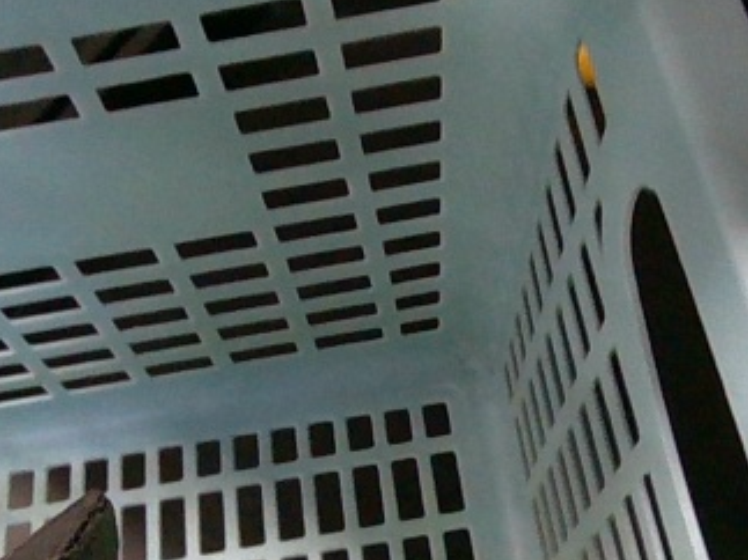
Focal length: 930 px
How deep is the basket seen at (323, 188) relative to the fingertips, in the gripper's pointing direction, in millimeters?
175

The basket, relative to the gripper: left side or right side?
left

